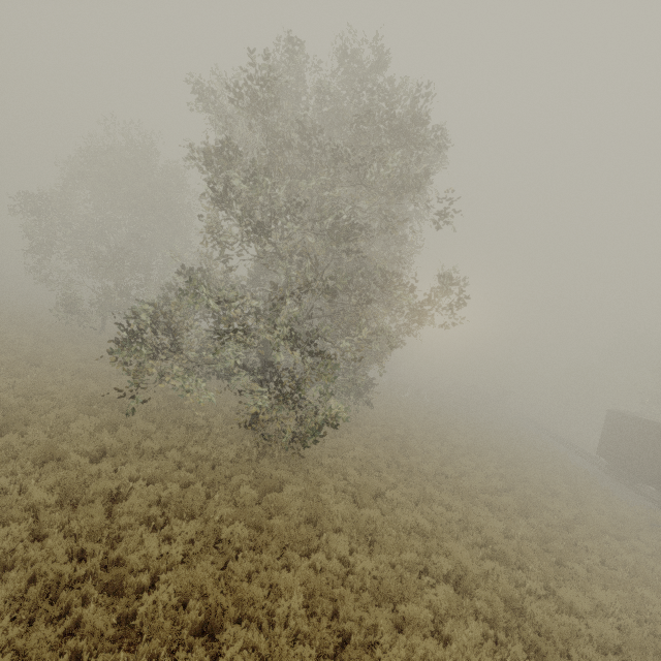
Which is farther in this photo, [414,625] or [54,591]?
[414,625]

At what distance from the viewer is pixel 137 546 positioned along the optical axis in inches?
266

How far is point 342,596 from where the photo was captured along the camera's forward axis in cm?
686

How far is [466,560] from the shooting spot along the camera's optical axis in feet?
28.9

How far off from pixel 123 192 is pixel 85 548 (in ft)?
79.9

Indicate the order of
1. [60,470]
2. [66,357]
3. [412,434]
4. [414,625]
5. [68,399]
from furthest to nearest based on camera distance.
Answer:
[412,434] → [66,357] → [68,399] → [60,470] → [414,625]

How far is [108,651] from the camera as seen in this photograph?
16.1 feet

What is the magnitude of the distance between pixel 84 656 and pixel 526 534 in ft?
41.8

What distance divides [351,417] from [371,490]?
1015 cm

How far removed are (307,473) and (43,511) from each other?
7.95 meters

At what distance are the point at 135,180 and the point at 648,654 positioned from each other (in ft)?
113

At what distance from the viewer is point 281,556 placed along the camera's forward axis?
26.3 ft

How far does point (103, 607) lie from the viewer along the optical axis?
5.41m

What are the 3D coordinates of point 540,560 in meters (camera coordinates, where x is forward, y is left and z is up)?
(10.27, -6.53, -7.14)

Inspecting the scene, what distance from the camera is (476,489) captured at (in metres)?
15.4

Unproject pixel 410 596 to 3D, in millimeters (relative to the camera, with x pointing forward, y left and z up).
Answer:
(7402, -1793, -5957)

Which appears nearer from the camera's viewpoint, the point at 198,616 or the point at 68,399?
the point at 198,616

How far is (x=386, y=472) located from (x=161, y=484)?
9138mm

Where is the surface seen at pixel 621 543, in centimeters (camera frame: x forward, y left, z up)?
(1338, -1177, -863)

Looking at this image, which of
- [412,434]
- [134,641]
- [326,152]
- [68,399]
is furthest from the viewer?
[412,434]

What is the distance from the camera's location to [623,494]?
2095cm

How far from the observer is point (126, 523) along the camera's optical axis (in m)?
7.37

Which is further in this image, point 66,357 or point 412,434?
point 412,434
